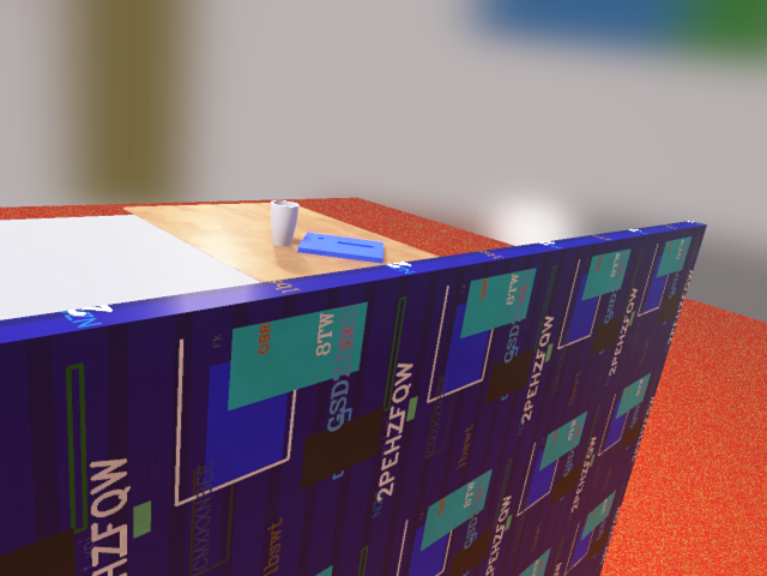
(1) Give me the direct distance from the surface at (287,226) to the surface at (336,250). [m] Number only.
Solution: 0.09
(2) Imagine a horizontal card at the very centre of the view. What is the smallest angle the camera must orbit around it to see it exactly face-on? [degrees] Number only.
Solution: 72
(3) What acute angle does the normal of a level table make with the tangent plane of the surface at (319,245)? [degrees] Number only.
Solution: 88
